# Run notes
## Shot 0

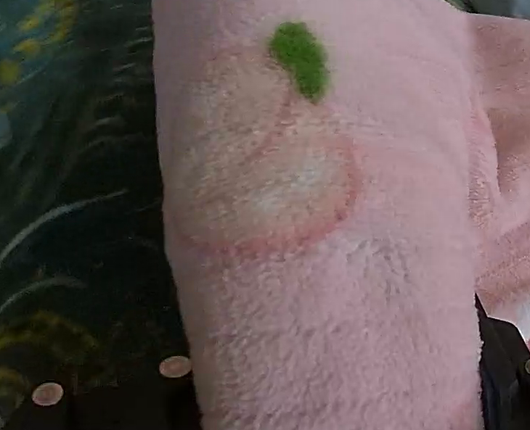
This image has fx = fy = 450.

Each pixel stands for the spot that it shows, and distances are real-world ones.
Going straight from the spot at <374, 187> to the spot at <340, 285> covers 0.7 inches.
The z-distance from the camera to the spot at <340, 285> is 2.8 inches.
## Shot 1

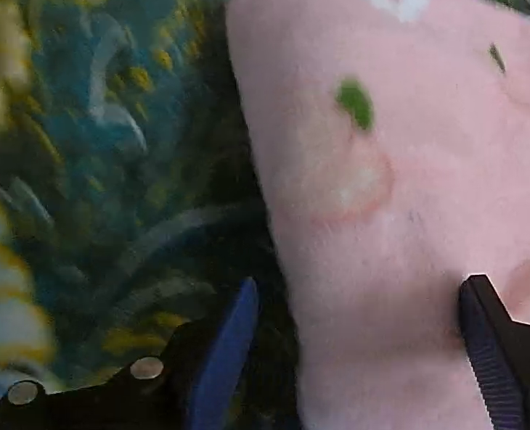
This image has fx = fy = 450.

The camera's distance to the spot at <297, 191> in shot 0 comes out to 3.0 inches.
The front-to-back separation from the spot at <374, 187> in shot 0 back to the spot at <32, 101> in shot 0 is 5.3 inches.
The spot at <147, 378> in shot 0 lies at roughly 3.4 inches from the camera.
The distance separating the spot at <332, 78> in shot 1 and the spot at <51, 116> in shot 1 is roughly 5.2 inches.
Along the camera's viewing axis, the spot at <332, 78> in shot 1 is 5.8 inches out.
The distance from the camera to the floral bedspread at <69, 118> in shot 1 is 7.5 inches.
